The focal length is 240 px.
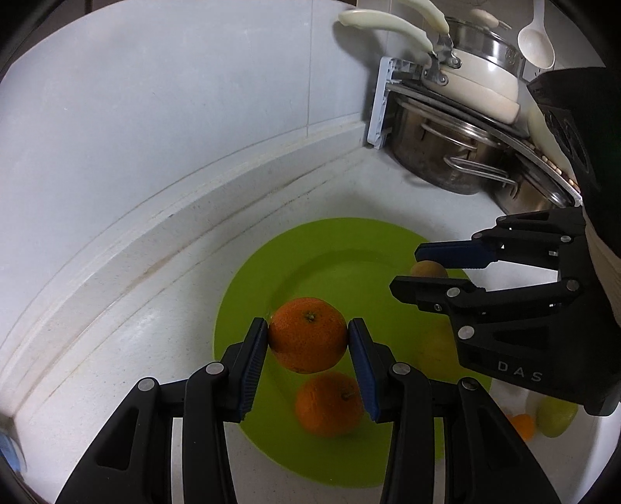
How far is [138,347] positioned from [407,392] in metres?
0.200

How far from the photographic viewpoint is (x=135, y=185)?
0.156 metres

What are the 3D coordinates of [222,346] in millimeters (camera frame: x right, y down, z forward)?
(-57, 56, 145)

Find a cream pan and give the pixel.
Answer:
(469,77)

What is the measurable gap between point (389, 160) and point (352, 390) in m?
0.353

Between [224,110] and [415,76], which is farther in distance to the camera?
[415,76]

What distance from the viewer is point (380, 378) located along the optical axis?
68 mm

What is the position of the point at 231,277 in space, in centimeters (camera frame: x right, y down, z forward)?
(-6.7, 1.3, 20.4)

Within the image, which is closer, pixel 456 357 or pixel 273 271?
pixel 456 357

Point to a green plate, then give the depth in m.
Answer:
(271, 256), 0.194 m

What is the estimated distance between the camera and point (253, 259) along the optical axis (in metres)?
0.188

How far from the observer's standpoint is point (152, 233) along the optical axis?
18.3cm

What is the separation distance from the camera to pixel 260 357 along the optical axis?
0.092 meters

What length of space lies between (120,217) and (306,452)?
0.753 ft

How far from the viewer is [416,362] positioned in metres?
0.154

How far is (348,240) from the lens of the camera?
21.3cm

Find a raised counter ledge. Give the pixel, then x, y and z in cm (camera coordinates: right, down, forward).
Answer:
[155,240], at (-14.1, -2.1, 18.9)

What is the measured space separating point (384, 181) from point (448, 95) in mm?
170

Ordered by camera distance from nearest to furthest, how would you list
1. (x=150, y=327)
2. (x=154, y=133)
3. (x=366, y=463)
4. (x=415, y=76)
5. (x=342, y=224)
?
(x=366, y=463), (x=154, y=133), (x=150, y=327), (x=342, y=224), (x=415, y=76)

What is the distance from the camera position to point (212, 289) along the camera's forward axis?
195 mm

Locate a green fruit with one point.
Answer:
(555, 416)
